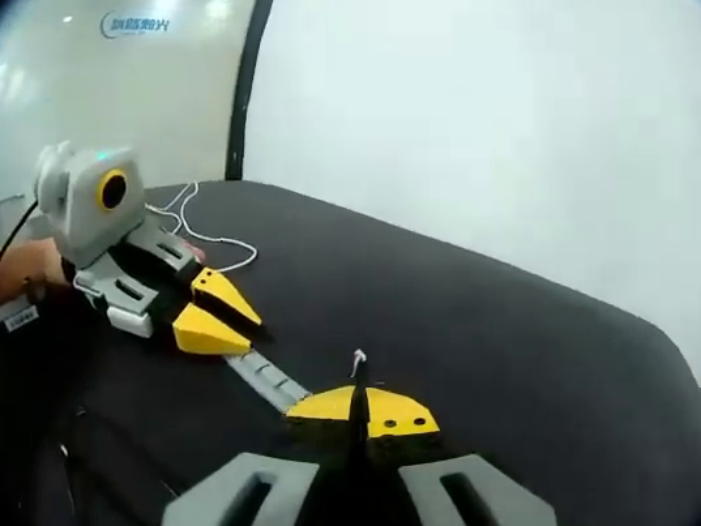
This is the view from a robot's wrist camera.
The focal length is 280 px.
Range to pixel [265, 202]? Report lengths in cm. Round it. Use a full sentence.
The depth of pixel [265, 202] is 58 centimetres.
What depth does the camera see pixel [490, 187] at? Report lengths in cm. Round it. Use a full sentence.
In this image, the depth of pixel [490, 187] is roughly 42 centimetres.
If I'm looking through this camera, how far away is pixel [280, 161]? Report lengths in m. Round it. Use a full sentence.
In camera coordinates, pixel [280, 161] has a depth of 0.75 metres.
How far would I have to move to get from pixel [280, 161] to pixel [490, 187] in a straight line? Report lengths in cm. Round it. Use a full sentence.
The vector from pixel [280, 161] to pixel [490, 187] has a length of 58 centimetres.
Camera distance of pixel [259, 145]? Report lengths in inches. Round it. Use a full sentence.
The distance from the camera to pixel [259, 145] is 32 inches.
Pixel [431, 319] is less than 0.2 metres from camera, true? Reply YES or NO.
NO.
